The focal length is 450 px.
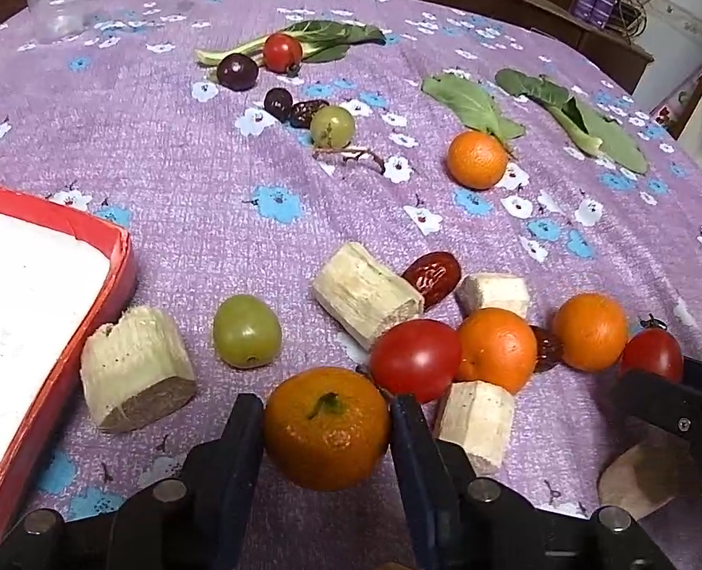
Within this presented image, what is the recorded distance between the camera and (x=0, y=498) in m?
0.08

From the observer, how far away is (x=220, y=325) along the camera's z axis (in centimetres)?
14.5

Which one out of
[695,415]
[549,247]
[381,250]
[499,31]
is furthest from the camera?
[499,31]

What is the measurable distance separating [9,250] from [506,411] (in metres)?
0.21

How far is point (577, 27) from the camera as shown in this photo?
118.2cm

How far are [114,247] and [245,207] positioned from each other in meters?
0.08

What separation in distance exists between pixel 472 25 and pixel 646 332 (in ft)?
1.81

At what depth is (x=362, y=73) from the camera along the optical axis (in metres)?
0.34

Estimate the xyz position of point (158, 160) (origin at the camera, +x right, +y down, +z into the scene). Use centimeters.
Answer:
(-10.4, -6.9, 22.2)

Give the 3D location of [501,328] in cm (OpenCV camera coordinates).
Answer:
(5.3, 1.5, 15.1)

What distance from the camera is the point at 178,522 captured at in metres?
0.07

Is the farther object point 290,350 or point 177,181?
point 177,181

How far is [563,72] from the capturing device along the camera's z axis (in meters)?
0.51

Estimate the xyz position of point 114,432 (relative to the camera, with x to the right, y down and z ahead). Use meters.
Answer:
(-0.073, 0.046, 0.119)

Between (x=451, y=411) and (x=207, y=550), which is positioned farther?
(x=451, y=411)

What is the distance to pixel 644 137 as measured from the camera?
1.420ft

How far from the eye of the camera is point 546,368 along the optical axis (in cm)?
17.5

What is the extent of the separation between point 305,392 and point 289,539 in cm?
5.1

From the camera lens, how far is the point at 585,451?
15.6 cm

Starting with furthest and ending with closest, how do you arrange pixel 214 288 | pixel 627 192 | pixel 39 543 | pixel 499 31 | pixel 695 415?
pixel 499 31
pixel 627 192
pixel 214 288
pixel 695 415
pixel 39 543

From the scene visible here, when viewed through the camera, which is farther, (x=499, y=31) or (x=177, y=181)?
(x=499, y=31)

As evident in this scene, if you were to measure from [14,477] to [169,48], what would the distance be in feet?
1.16

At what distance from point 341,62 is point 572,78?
35.8cm
